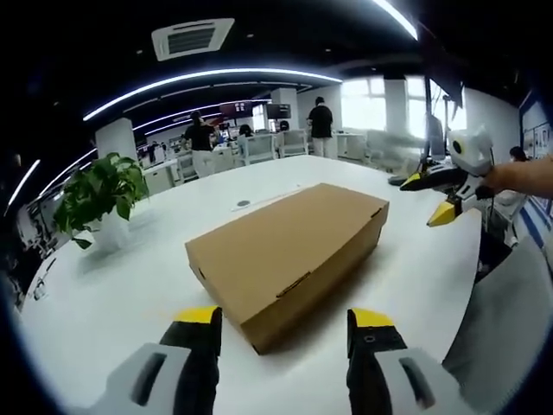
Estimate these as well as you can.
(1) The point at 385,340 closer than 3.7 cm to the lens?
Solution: No.
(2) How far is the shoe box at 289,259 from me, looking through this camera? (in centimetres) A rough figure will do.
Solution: 19 cm.
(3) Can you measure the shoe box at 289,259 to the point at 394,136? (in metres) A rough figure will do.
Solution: 4.72 m.
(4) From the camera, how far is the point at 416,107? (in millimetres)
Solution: 2678 mm.
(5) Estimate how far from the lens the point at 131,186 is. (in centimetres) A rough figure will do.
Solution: 40 cm.
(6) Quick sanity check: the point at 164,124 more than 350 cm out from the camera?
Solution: Yes.
